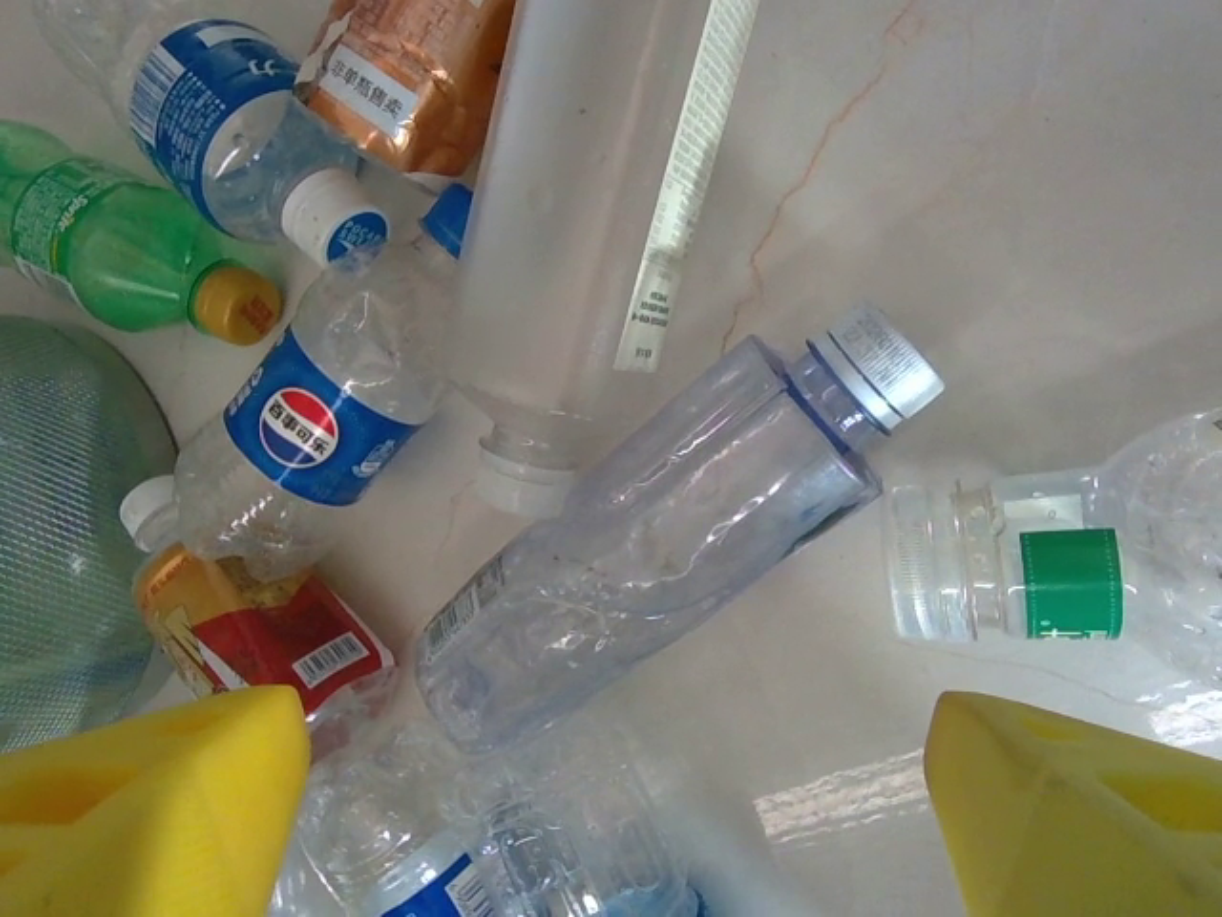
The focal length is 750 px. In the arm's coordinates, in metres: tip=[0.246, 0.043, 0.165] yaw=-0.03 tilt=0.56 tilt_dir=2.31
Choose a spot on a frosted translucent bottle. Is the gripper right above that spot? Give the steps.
Frosted translucent bottle: at (617, 90)
Spot straight below the gripper: (787, 559)
Error right in the picture ≈ -0.043 m
Error up in the picture ≈ 0.119 m
Picture right, in the arm's axes = (cos(yaw), sin(yaw)) = (cos(-0.03), sin(-0.03)) = (1.000, -0.030)
Picture up, in the arm's axes = (-sin(yaw), cos(yaw)) = (0.030, 1.000)
Move = error right × picture right + error up × picture up = -0.043 × (1.000, -0.030) + 0.119 × (0.030, 1.000) = (-0.039, 0.120) m
Target = tip + move = (0.246, 0.043) + (-0.039, 0.120) = (0.207, 0.163) m
Length of the move = √((-0.039)² + 0.120²) = 0.126 m
Lined up (within 0.02 m)? 0.126 ≥ 0.02, so no
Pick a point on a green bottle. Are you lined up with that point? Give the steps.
Green bottle: at (107, 239)
Spot straight below the gripper: (787, 559)
Error right in the picture ≈ -0.260 m
Error up in the picture ≈ 0.102 m
Picture right, in the arm's axes = (cos(yaw), sin(yaw)) = (cos(-0.03), sin(-0.03)) = (1.000, -0.030)
Picture up, in the arm's axes = (-sin(yaw), cos(yaw)) = (0.030, 1.000)
Move = error right × picture right + error up × picture up = -0.260 × (1.000, -0.030) + 0.102 × (0.030, 1.000) = (-0.257, 0.110) m
Target = tip + move = (0.246, 0.043) + (-0.257, 0.110) = (-0.011, 0.153) m
Length of the move = √((-0.257)² + 0.110²) = 0.280 m
Lined up (within 0.02 m)? 0.280 ≥ 0.02, so no
